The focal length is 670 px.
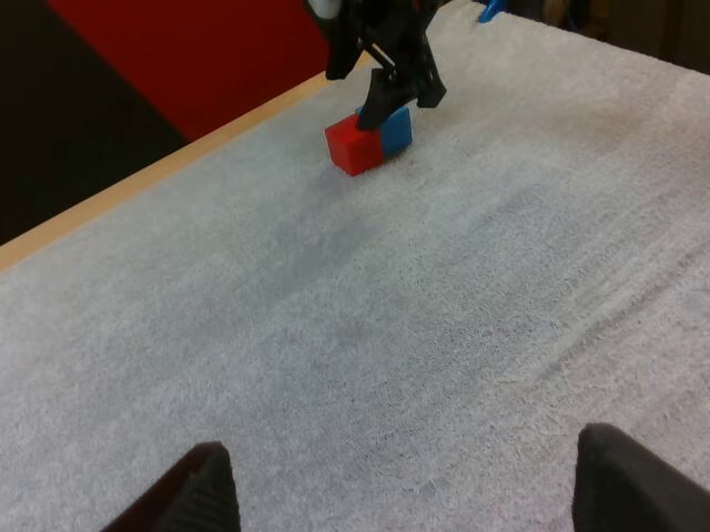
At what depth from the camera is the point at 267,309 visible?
0.556 meters

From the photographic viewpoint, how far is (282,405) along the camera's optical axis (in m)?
0.485

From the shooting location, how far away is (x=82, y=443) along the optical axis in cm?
48.8

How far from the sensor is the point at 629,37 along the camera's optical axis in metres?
1.612

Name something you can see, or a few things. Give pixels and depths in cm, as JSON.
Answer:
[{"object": "blue cube", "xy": [398, 129], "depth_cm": 67.6}]

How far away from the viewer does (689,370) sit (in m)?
0.457

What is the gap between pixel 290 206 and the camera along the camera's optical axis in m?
0.650

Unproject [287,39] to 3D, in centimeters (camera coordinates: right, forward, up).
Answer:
(-13.5, 113.3, 39.9)

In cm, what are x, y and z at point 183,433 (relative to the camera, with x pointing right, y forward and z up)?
(-13.1, 48.1, -11.0)

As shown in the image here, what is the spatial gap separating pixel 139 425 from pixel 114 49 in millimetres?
668

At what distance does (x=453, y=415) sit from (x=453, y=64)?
48.5 centimetres

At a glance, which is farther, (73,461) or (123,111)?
(123,111)

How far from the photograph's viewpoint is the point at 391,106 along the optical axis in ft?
1.938

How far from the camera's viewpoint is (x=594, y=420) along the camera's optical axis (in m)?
0.440

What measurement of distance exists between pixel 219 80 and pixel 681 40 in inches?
41.50

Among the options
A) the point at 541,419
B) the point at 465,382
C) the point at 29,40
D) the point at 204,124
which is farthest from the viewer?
the point at 204,124

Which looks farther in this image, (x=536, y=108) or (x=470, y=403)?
(x=536, y=108)

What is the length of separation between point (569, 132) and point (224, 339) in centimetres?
39.0
